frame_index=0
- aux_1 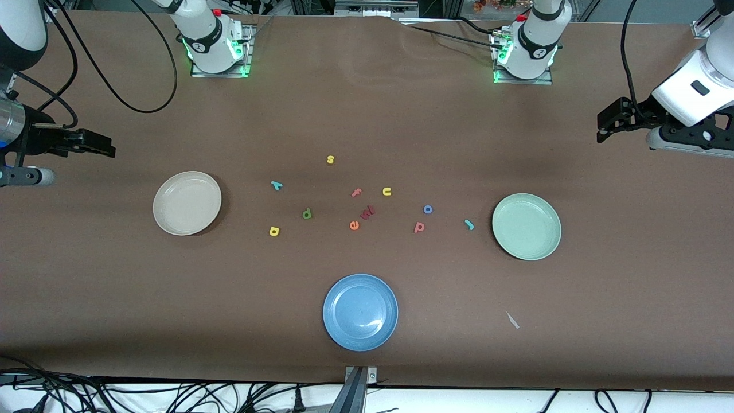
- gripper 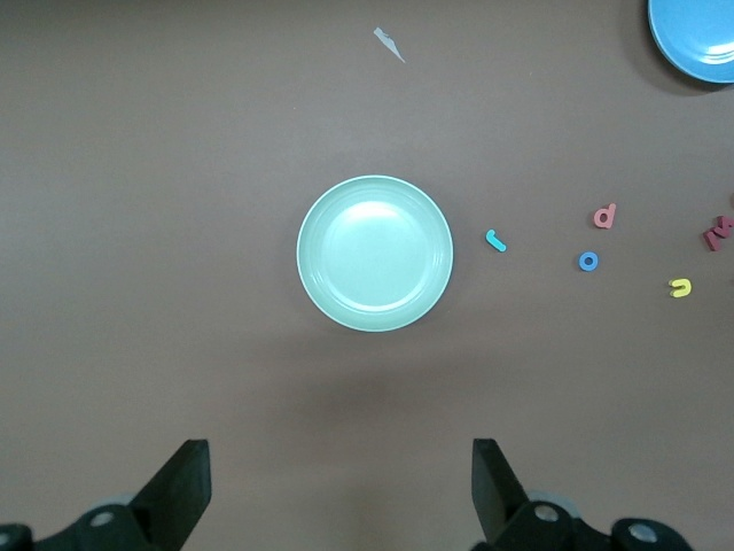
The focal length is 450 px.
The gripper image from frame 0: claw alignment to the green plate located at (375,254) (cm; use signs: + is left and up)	[-2, 6]
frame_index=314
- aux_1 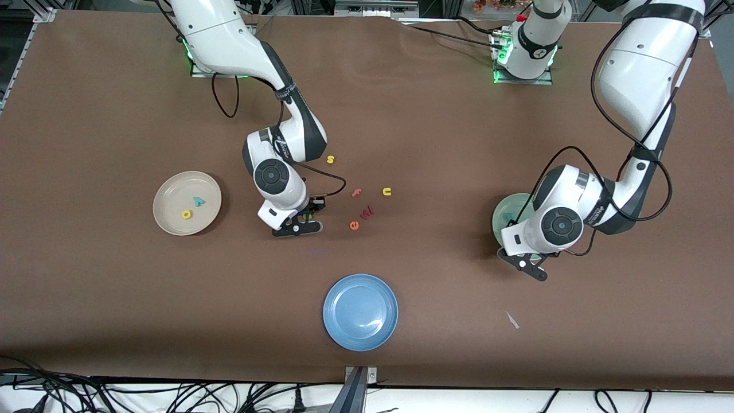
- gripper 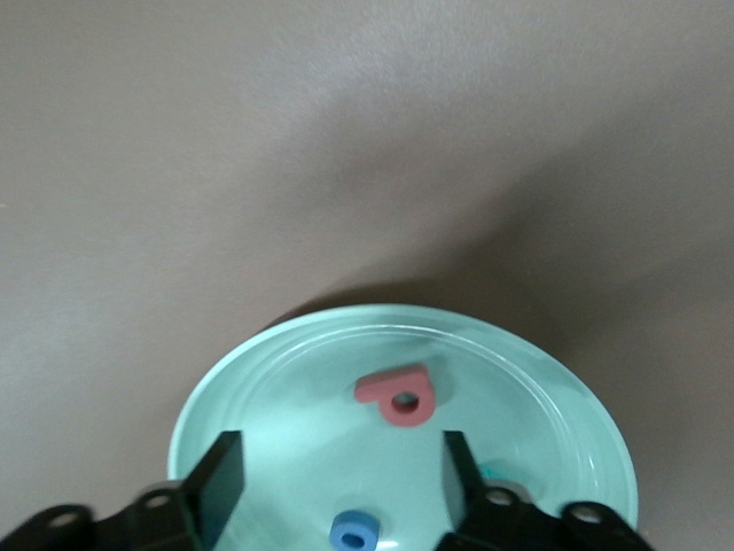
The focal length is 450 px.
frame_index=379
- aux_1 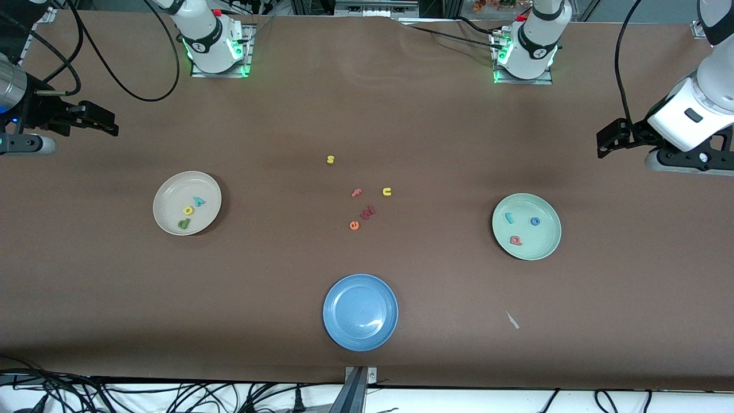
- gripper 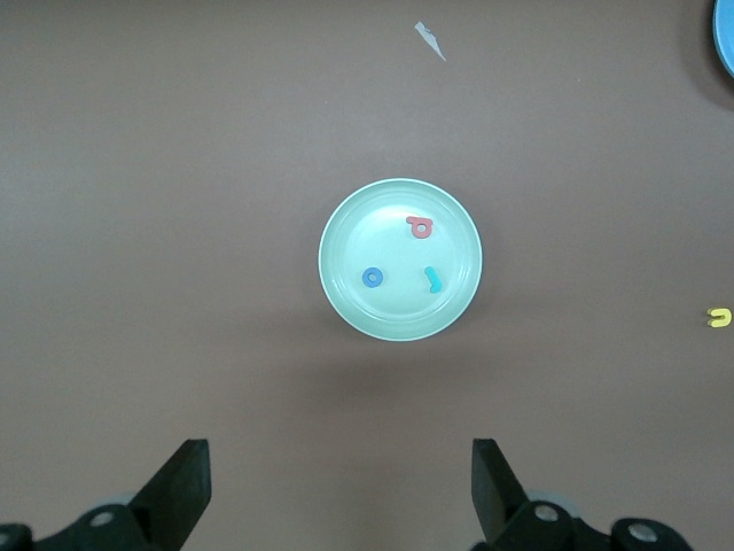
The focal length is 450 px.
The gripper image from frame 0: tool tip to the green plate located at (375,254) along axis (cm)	42
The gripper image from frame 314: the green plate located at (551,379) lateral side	right
